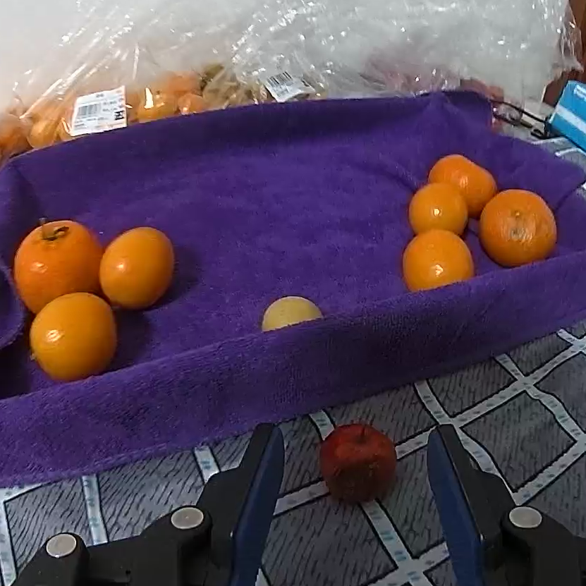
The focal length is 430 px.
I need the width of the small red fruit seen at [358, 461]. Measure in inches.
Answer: 0.9
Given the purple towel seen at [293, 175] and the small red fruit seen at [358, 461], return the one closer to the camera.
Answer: small red fruit
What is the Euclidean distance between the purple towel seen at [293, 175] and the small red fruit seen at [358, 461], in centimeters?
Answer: 19.8
